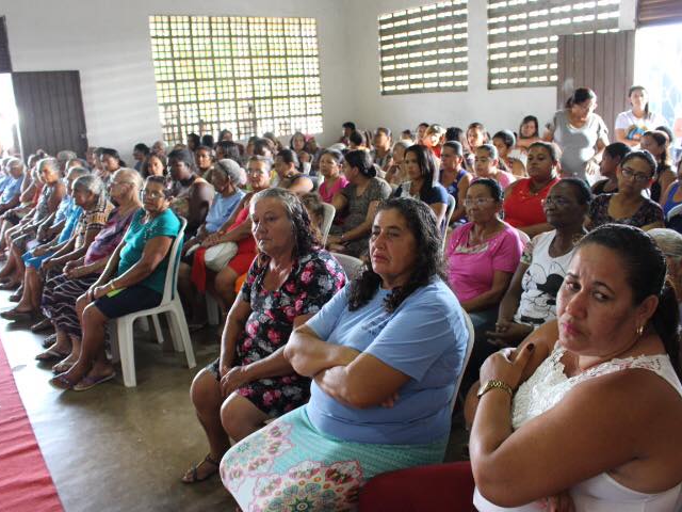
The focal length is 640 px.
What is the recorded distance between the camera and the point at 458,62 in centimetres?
976

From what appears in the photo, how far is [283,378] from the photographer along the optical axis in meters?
2.21

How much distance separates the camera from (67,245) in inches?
176

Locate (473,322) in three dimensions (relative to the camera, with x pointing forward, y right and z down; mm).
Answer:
(2708, 561, 282)

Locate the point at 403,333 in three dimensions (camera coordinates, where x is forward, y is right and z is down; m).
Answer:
(1.63, 0.16, 0.20)

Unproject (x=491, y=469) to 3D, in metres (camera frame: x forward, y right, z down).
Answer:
(1.18, 0.28, 0.39)

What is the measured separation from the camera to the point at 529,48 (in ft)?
28.0

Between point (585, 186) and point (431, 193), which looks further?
point (431, 193)

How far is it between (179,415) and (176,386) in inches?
14.7

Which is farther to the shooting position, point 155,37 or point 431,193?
point 155,37

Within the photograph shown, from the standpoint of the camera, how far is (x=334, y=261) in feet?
7.79

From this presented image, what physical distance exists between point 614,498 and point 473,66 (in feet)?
29.7

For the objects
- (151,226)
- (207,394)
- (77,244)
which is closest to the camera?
(207,394)

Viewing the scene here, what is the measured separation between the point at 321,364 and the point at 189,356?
2.12 meters

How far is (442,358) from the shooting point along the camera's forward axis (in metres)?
1.68

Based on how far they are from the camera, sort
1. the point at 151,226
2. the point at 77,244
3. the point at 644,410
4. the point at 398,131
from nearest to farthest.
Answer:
the point at 644,410 < the point at 151,226 < the point at 77,244 < the point at 398,131

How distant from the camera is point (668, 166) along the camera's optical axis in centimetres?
416

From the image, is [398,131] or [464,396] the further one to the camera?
[398,131]

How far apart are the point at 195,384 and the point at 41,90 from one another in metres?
8.75

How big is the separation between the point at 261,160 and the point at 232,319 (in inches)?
82.3

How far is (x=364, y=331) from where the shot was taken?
5.83 feet

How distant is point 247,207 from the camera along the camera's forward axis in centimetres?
425

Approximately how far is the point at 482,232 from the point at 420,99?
8185 millimetres
